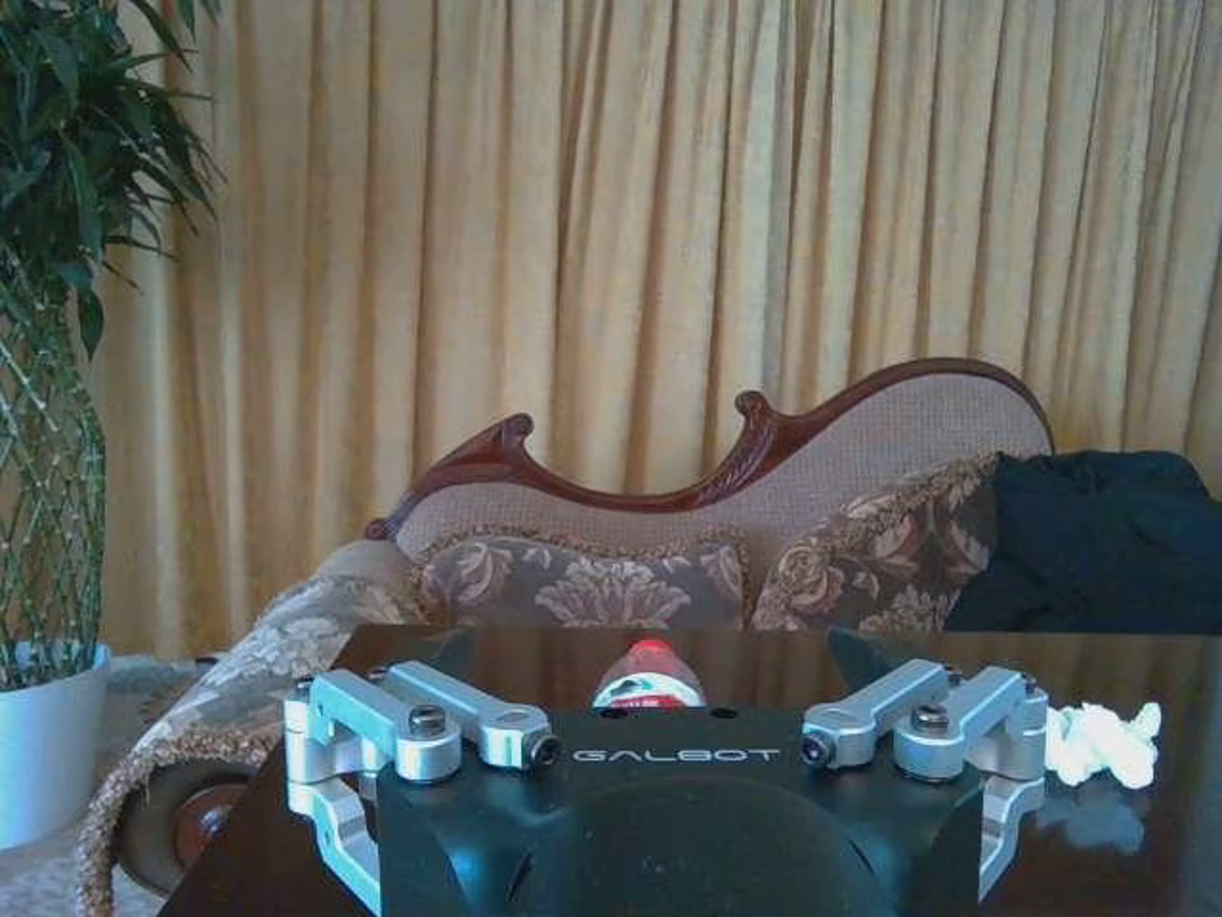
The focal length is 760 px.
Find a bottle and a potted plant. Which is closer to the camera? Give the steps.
Bottle: pixel (652, 677), depth ≈ 39.0 cm
Potted plant: pixel (100, 151), depth ≈ 143.9 cm
Depths: 39.0 < 143.9
Answer: bottle
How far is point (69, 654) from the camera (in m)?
1.629
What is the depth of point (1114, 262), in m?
2.413
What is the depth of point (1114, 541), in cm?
122.4
